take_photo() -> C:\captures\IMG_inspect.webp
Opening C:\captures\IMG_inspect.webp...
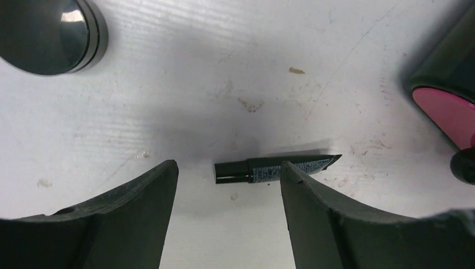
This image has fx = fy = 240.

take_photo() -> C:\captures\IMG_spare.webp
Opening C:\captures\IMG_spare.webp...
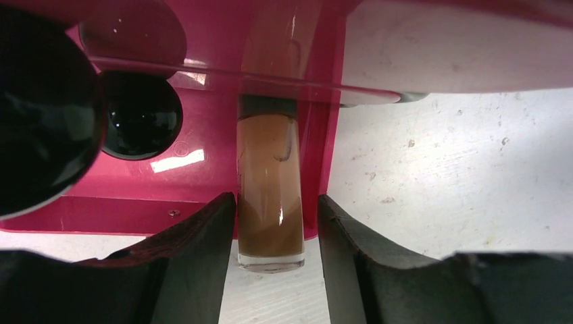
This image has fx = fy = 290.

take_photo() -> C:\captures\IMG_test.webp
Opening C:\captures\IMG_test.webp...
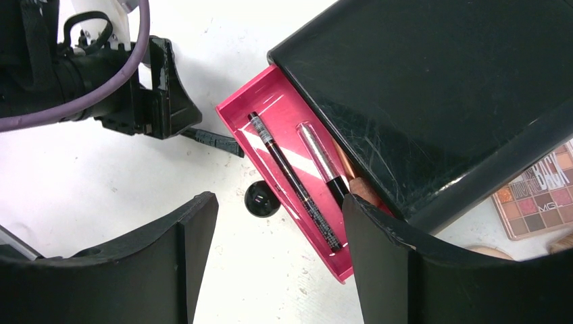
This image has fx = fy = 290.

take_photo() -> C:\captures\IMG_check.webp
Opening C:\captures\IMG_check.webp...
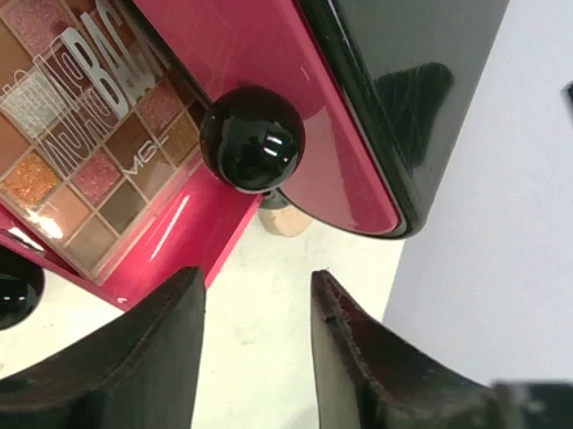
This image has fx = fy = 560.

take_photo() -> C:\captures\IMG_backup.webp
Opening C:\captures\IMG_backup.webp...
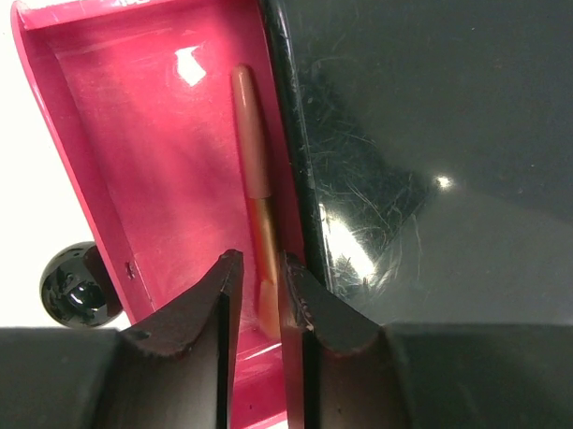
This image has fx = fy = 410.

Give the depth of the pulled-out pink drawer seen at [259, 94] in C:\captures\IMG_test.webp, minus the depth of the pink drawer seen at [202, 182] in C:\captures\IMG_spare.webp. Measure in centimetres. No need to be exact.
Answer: 7 cm
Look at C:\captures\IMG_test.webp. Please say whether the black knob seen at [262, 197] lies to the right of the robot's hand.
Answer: no
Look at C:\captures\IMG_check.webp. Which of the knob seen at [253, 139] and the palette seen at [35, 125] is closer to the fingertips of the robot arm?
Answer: the knob
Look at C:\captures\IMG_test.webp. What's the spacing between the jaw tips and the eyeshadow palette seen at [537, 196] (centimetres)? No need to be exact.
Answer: 36 cm
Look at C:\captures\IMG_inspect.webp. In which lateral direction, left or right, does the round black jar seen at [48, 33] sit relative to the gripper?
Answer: left
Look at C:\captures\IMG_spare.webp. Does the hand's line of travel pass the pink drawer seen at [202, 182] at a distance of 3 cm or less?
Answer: no
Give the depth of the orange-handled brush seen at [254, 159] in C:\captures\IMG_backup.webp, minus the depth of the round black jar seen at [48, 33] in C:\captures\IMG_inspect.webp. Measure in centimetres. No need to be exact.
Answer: 4 cm
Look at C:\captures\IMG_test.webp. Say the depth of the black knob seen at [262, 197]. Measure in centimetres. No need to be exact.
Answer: 23 cm
